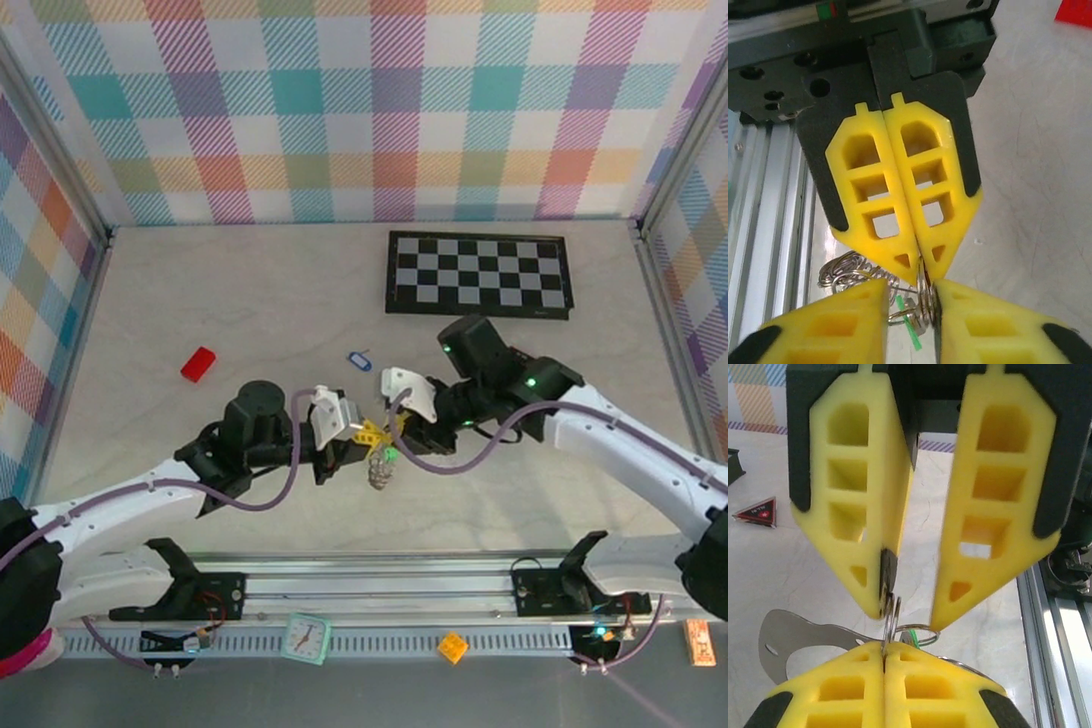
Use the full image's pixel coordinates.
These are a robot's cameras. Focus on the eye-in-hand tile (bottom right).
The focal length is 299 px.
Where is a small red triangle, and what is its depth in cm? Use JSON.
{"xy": [757, 513], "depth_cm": 42.0}
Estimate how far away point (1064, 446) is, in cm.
6.1
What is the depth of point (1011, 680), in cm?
26.0
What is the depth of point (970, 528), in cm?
7.4
